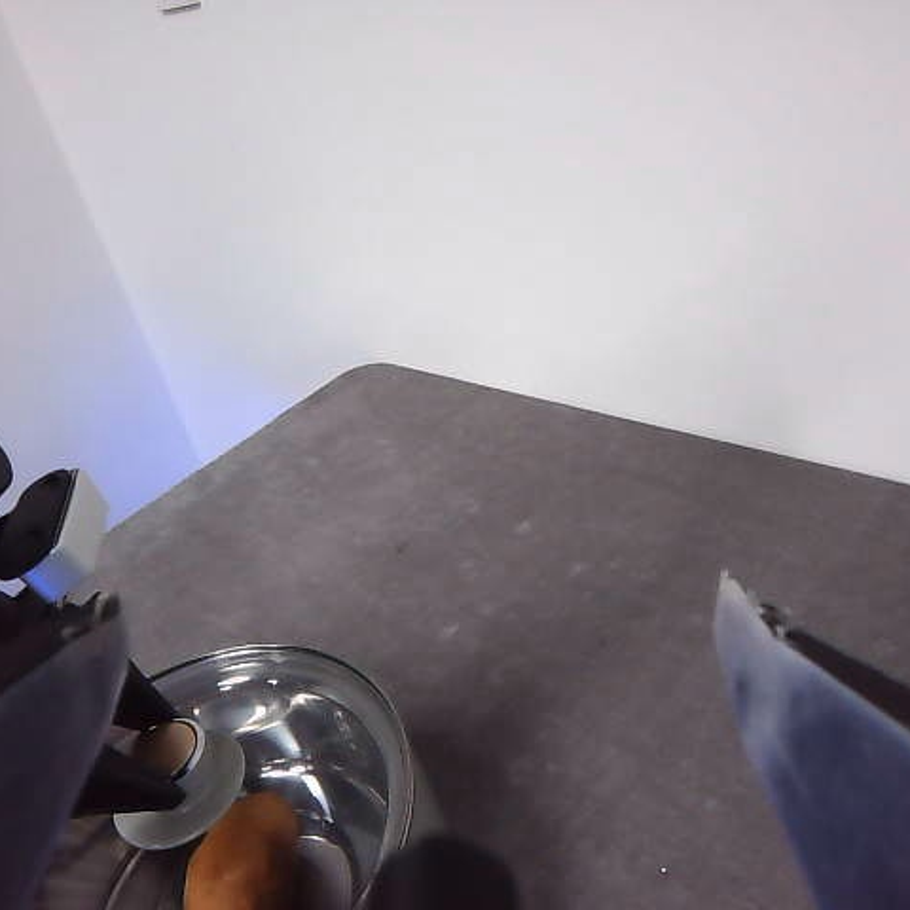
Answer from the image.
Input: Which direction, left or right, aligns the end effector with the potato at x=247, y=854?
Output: Left.
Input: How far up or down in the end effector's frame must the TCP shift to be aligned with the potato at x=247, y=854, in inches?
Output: Down 12.2 in.
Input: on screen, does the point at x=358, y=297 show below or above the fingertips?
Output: Above.
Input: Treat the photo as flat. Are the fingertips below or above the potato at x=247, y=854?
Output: Above.
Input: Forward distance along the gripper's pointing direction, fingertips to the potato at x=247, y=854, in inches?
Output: About 9.8 in.
